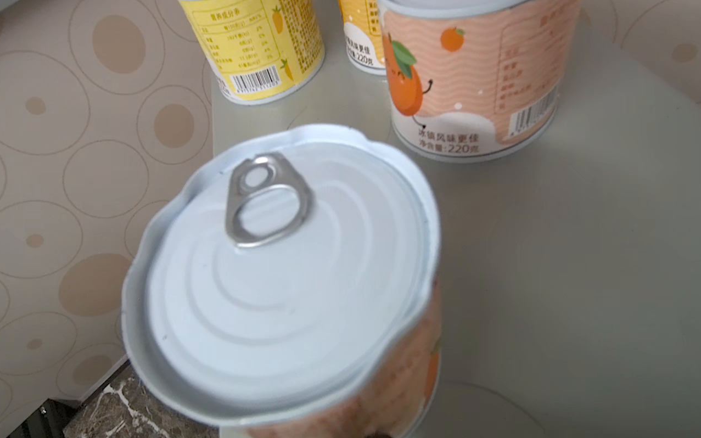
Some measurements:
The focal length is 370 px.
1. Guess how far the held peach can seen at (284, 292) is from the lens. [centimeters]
approx. 7.8 cm
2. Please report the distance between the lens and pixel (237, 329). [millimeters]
approx. 75 mm
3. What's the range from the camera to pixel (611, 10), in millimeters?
approx. 408 mm
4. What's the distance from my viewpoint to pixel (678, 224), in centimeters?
approx. 13.3 cm
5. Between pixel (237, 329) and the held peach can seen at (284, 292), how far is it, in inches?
approx. 0.5 in
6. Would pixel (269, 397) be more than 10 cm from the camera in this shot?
no
